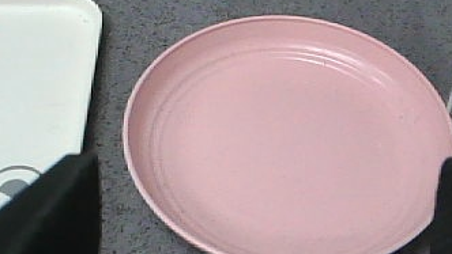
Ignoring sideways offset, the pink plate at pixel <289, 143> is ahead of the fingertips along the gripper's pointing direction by 268 mm.
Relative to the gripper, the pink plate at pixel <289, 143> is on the right.
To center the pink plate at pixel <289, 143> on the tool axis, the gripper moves 13 mm to the right and 141 mm down.
